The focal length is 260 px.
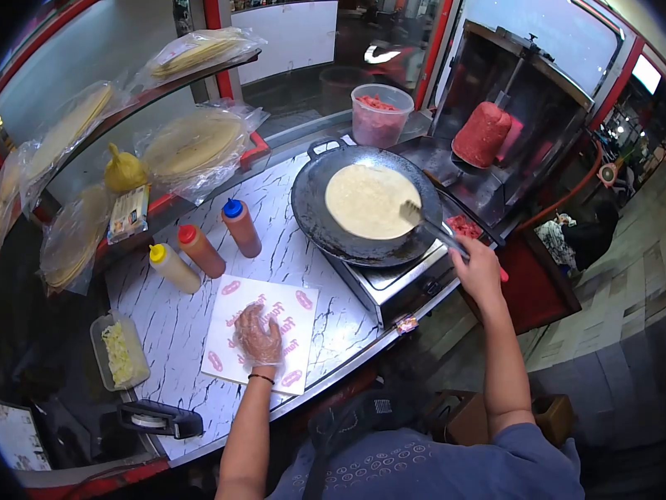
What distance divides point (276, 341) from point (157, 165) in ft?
1.42

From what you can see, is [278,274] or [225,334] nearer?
[225,334]

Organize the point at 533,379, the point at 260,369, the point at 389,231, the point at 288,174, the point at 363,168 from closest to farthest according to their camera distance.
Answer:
the point at 260,369 → the point at 389,231 → the point at 363,168 → the point at 288,174 → the point at 533,379

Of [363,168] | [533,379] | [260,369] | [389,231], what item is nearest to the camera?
[260,369]

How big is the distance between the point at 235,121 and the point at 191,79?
201mm

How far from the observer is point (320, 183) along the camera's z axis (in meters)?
0.57

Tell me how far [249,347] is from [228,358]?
8.9 cm

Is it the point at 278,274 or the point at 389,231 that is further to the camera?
the point at 278,274

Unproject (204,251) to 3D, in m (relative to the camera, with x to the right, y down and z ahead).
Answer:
(-0.284, 0.000, 0.518)

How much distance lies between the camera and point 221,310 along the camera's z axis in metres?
0.58

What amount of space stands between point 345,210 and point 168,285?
1.696ft

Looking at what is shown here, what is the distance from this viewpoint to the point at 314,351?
0.55 m

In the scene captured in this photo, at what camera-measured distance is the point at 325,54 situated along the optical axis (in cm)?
58.9

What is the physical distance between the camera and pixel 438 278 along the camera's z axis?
0.55m

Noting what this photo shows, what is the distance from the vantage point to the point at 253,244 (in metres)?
0.58

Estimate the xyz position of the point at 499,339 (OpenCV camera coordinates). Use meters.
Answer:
(0.277, 0.146, 0.341)

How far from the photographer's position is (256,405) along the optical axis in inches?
16.17

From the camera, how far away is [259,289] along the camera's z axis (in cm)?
60.3

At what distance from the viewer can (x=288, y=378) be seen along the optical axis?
0.51 metres

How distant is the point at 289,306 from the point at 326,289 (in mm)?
99

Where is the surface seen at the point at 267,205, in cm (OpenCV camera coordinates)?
(-19.1, -13.0, 72.1)

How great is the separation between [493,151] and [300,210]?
1.815 feet
